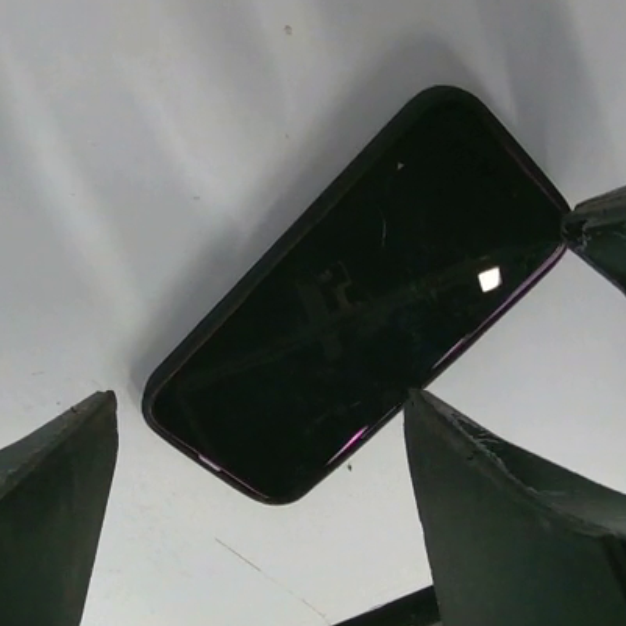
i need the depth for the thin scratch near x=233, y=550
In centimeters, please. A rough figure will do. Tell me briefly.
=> The thin scratch near x=233, y=550 sits 25 cm from the camera.
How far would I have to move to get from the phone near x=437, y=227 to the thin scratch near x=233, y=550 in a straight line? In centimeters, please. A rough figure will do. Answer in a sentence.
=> The thin scratch near x=233, y=550 lies at a distance from the phone near x=437, y=227 of about 15 cm.
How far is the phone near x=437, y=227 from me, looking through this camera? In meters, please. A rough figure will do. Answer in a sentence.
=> From where the picture was taken, the phone near x=437, y=227 is about 0.20 m away.
